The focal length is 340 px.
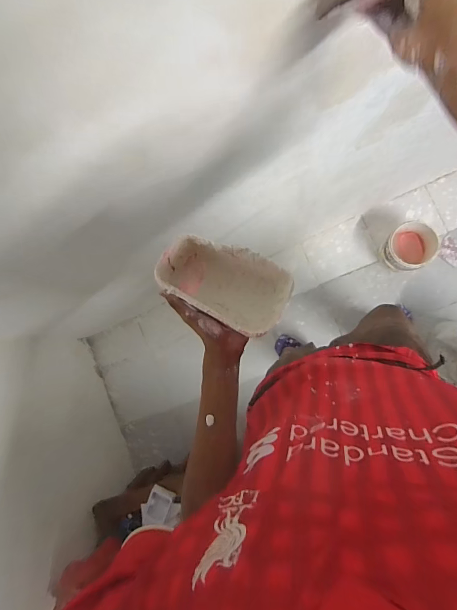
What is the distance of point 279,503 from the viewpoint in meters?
0.263

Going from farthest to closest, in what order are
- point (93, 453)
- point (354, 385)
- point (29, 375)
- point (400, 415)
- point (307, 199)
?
point (93, 453), point (29, 375), point (307, 199), point (354, 385), point (400, 415)

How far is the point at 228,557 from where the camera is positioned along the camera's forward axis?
22.4cm

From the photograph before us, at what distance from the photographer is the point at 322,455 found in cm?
32.3

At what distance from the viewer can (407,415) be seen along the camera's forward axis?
15.40 inches

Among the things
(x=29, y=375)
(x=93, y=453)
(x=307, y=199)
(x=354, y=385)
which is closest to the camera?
(x=354, y=385)

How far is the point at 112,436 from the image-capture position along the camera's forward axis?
175.9 centimetres

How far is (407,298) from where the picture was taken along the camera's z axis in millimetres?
1462

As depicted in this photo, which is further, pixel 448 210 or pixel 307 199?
pixel 448 210

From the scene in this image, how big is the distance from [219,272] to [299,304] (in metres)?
1.082

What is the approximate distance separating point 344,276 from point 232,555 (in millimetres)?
1441

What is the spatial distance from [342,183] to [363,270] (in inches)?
21.42

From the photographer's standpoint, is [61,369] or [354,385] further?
[61,369]

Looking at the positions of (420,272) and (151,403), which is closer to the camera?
(420,272)

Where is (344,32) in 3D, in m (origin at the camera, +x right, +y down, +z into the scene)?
(0.157, -0.367, 0.455)

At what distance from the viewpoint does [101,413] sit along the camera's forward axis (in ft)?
5.585

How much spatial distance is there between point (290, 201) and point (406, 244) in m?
0.727

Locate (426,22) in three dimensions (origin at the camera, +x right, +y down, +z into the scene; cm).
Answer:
(17.2, -24.5, 29.4)

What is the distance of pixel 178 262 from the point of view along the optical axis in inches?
21.45

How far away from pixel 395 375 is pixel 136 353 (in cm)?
143.0

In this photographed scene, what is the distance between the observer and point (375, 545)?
0.661ft

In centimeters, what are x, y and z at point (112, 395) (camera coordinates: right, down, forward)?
(-58.6, 45.6, 170.4)

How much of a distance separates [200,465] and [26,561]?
1.636 metres
